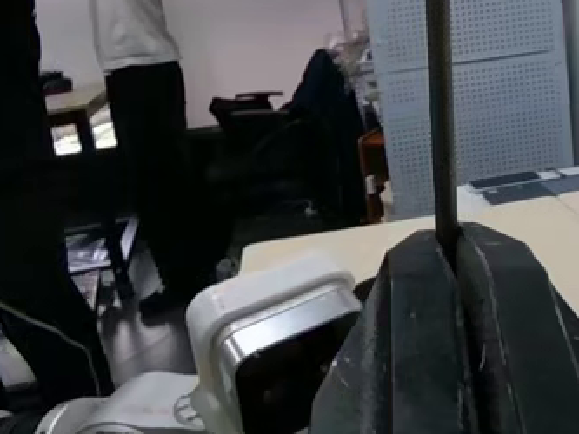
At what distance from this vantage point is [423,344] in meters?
0.068

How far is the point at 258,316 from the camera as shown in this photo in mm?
189

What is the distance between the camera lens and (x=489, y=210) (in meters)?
0.807

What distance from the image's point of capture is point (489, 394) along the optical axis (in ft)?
0.218

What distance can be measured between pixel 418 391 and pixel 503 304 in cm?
1.5

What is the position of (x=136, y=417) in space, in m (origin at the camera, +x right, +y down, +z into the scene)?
(-0.059, 0.078, 0.281)

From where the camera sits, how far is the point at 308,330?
186 millimetres

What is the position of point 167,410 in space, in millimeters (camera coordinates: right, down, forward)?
(-47, 77, 283)

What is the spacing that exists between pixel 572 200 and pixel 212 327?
2.291ft

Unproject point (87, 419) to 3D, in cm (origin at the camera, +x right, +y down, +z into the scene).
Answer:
(-8.0, 8.2, 29.2)

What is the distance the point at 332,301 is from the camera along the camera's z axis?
0.193 metres

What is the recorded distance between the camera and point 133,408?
28.7 centimetres

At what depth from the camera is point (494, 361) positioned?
0.067 m

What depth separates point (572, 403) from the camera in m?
0.061
